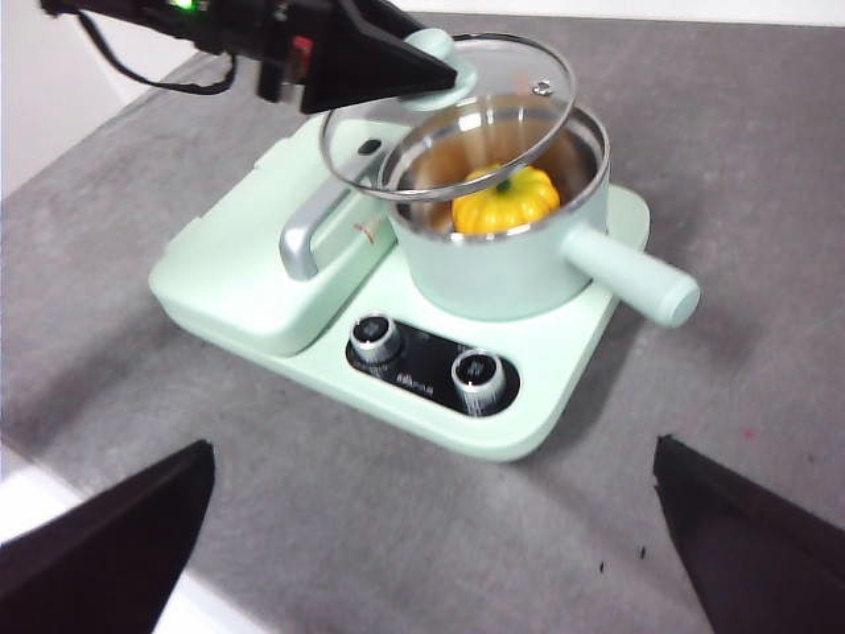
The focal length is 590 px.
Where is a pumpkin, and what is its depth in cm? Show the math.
Pixel: (526, 197)
Endpoints: (454, 228), (552, 184)
Size in pixels = √((552 − 454)² + (228 − 184)²) = 107 px
Real size ≈ 7.7 cm
Distance = focal length × real size ÷ size in pixels = 590 × 7.7 ÷ 107 = 42.5 cm
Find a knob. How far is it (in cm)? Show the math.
Pixel: (477, 369)
Endpoints: (466, 350), (493, 405)
Size in pixels = √((493 − 466)² + (405 − 350)²) = 61 px
Real size ≈ 3.9 cm
Distance = focal length × real size ÷ size in pixels = 590 × 3.9 ÷ 61 = 37.7 cm
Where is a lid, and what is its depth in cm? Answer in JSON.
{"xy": [508, 105], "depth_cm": 41.3}
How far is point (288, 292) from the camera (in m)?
0.441
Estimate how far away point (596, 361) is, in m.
0.451
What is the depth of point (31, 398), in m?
0.557
